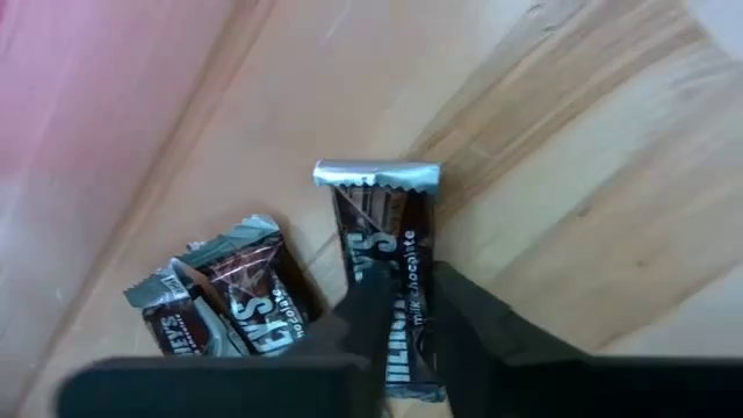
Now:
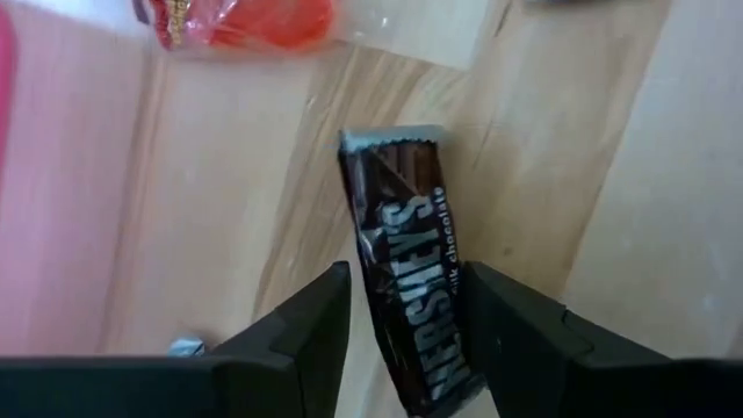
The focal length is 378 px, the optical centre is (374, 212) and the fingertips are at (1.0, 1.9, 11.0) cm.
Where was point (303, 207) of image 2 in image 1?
[459, 135]
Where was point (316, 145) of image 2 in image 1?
[510, 74]
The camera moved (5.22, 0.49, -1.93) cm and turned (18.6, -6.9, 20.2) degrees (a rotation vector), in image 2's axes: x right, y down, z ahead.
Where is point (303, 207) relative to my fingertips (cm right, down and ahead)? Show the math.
Match in image 1: (459, 135)
Lens distortion: small
With the camera's turn undone = (459, 135) rotated by (-18.6, 6.9, -20.2) degrees = (494, 223)
Shift in x = 494 - 303 = 191 px
Pixels from centre = 494 - 374 = 120 px
Depth = (focal length · move right - pixels from centre · move ahead) / shift = (378 · 5.22 - 120 · (-1.93)) / 191 = (1973.16 - (-231.6)) / 191 = 2204.76 / 191 = 11.5 cm
Right of the camera = (x - centre x) · depth / focal length = (303 - 374) · 11.5 / 378 = -2.2 cm
Down from the camera = (y - centre y) · depth / focal length = (207 - 212) · 11.5 / 378 = -0.2 cm
From the fingertips = (right, down, depth) - fingertips = (-2.2, -0.2, 11.5) - (1.0, 1.9, 11.0) = (-3.2, -2.1, 0.5) cm
Is that point where the fingertips would close? maybe
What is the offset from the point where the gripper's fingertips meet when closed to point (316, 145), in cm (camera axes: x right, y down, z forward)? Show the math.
Match in image 1: (510, 74)
Lens distortion: small
With the camera's turn undone = (510, 74) rotated by (-18.6, 6.9, -20.2) degrees = (516, 153)
Shift in x = 516 - 316 = 200 px
Pixels from centre = 516 - 374 = 142 px
Depth = (focal length · move right - pixels from centre · move ahead) / shift = (378 · 5.22 - 142 · (-1.93)) / 200 = (1973.16 - (-274.06)) / 200 = 2247.22 / 200 = 11.2 cm
Right of the camera = (x - centre x) · depth / focal length = (316 - 374) · 11.2 / 378 = -1.7 cm
Down from the camera = (y - centre y) · depth / focal length = (145 - 212) · 11.2 / 378 = -2.0 cm
From the fingertips = (right, down, depth) - fingertips = (-1.7, -2.0, 11.2) - (1.0, 1.9, 11.0) = (-2.7, -3.9, 0.2) cm
Is that point where the fingertips would close? no
